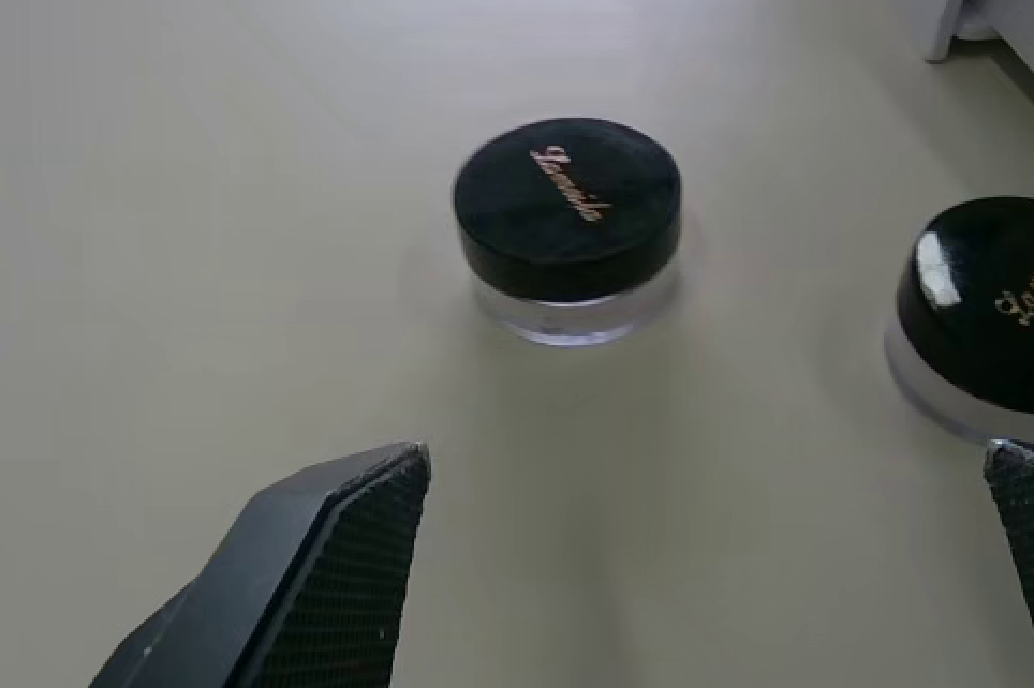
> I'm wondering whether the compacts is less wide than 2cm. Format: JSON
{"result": false}
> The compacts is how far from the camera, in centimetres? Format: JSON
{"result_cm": 19}
